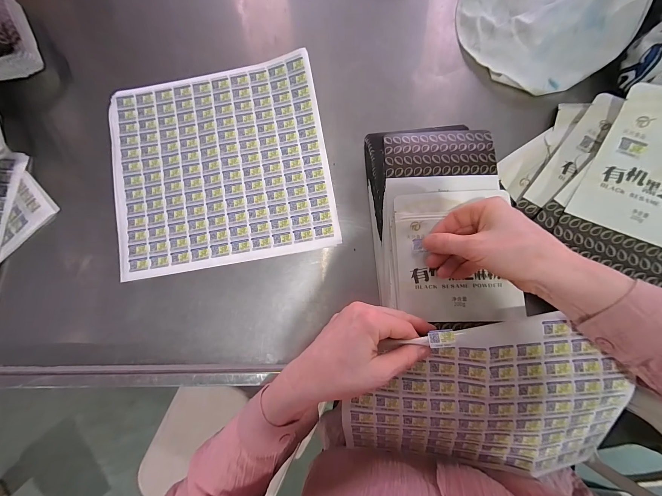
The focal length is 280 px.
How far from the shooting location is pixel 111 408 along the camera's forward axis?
1.096 m

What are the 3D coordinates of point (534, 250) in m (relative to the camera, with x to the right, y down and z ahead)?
(0.170, 0.002, 0.233)

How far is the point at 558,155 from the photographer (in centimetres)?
33.2

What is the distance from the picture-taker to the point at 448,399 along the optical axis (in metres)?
0.287

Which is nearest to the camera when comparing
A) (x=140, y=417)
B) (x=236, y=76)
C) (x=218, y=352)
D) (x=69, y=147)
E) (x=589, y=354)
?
(x=589, y=354)

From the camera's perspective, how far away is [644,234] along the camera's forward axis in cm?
30.9

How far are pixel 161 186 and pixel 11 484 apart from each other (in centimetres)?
148.7

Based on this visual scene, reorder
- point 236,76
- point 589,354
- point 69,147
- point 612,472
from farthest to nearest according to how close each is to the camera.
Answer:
point 612,472, point 69,147, point 236,76, point 589,354

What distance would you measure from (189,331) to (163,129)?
290 mm

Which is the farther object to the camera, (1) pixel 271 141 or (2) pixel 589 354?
(1) pixel 271 141

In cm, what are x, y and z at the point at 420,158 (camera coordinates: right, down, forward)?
(11.3, -11.3, 35.1)

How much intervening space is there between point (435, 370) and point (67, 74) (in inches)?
29.04

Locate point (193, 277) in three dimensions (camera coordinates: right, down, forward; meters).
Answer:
(-0.185, 0.040, 0.375)

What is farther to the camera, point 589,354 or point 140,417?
point 140,417

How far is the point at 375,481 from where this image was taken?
279mm

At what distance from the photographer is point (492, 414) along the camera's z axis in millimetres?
282

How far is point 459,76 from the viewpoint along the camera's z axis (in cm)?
38.2

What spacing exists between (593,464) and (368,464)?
3.247 ft

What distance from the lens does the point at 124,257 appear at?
1.245 ft

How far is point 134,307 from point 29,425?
1308 millimetres

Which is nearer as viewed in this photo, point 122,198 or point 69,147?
point 122,198

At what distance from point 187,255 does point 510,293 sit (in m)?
0.404

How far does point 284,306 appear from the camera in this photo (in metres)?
0.359
